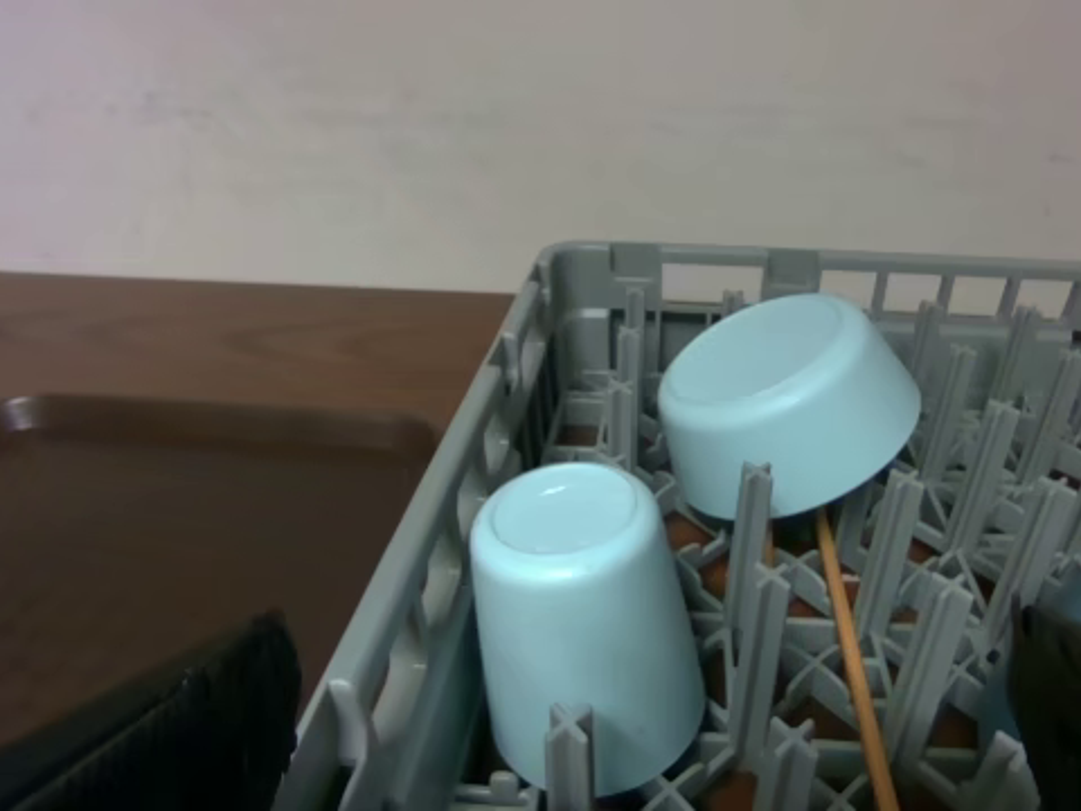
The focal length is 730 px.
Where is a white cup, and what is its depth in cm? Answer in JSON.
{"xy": [577, 631], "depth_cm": 19.9}
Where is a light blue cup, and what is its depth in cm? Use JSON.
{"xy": [791, 406], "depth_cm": 27.8}
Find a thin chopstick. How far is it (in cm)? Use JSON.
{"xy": [852, 654], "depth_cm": 27.2}
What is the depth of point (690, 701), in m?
0.236
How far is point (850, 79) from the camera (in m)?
0.526
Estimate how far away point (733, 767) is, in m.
0.250
